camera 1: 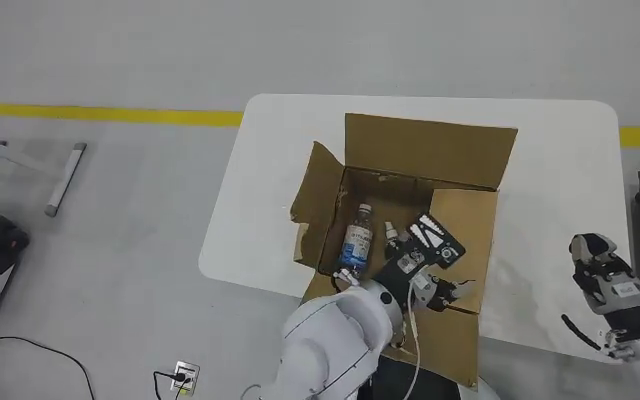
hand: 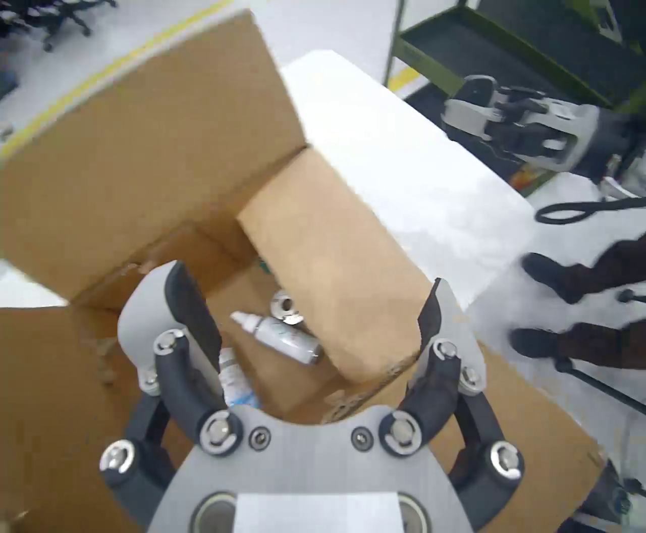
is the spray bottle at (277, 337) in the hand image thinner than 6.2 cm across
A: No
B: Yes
B
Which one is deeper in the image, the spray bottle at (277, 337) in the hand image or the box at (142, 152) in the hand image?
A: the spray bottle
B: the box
A
